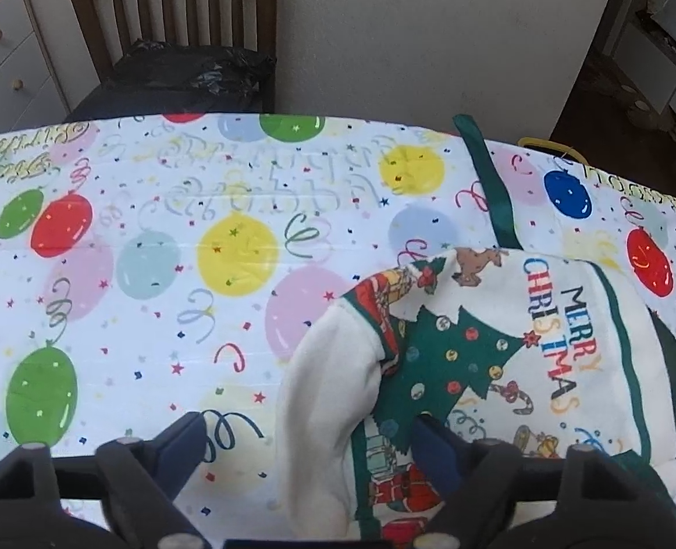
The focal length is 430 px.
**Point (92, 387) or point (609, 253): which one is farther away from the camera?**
point (609, 253)

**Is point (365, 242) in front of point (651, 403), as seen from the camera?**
no

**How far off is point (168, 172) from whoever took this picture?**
9.6 inches

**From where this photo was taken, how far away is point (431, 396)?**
6.6 inches

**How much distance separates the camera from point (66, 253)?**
8.2 inches

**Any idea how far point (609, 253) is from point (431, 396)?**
6.4 inches

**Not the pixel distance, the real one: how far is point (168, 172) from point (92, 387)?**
5.3 inches

